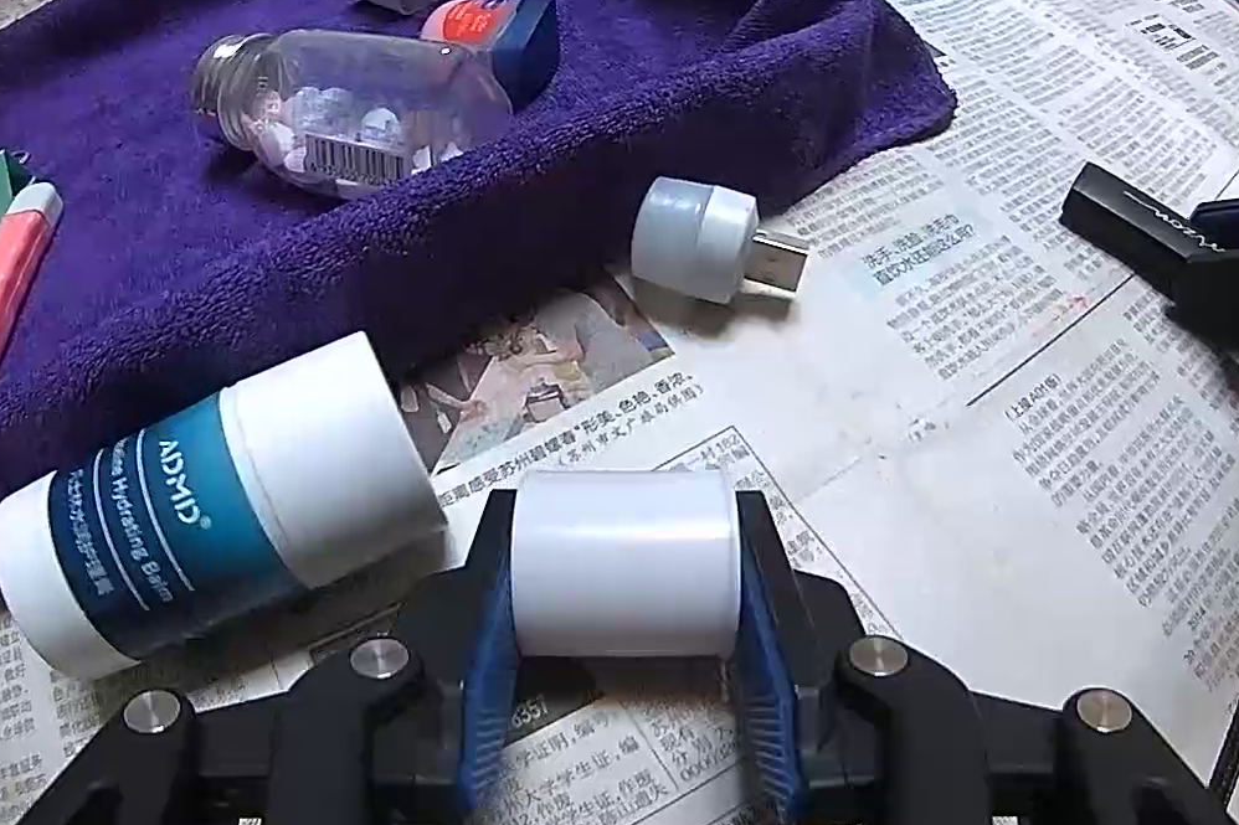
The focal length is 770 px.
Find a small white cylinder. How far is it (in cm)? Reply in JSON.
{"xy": [625, 561], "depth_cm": 9.9}
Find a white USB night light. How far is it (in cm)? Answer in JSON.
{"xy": [718, 242], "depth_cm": 14.6}
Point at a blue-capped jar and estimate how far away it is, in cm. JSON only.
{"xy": [499, 36], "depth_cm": 19.0}
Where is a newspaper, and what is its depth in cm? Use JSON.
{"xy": [1009, 428], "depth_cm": 14.1}
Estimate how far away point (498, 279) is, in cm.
14.6
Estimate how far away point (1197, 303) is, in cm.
15.3
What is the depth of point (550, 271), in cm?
15.3
